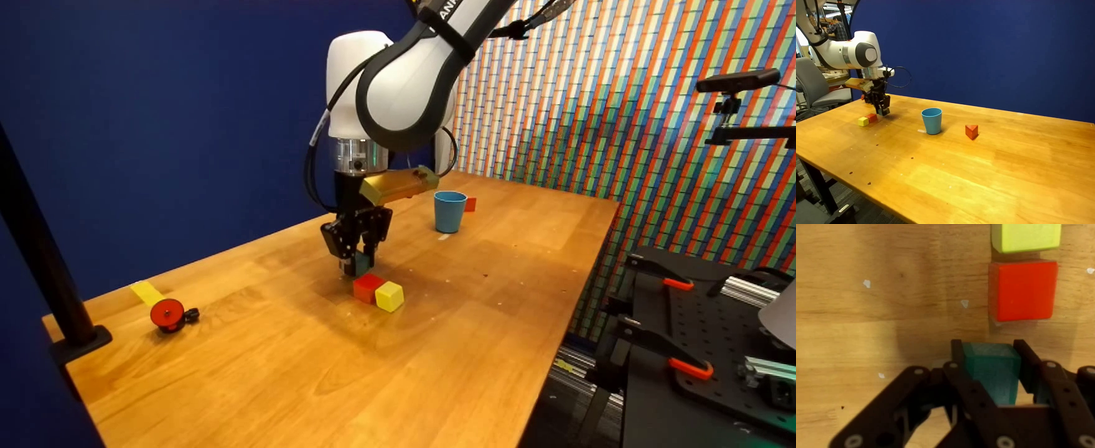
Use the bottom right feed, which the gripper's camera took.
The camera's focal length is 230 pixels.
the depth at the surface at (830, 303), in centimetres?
Roughly 17.5 cm.
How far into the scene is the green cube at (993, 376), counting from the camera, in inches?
Roughly 5.9 in from the viewpoint.
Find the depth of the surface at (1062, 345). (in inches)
Maybe 7.5 in.
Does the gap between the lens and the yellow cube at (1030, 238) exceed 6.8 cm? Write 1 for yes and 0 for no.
1
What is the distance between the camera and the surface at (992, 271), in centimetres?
Approximately 15.7 cm.
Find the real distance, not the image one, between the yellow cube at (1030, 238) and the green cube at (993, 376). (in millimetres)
approx 88 mm
